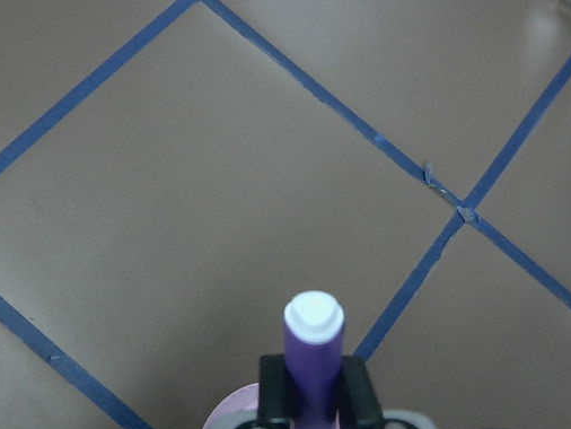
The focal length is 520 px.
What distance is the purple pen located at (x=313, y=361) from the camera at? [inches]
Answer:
5.4 inches.
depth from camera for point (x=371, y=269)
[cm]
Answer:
34.5 centimetres.
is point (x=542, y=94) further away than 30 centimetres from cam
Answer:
Yes.
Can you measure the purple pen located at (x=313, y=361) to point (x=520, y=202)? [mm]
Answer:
296 millimetres.
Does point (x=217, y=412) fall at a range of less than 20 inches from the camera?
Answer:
Yes.
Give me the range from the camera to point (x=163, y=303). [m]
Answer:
0.313 metres.
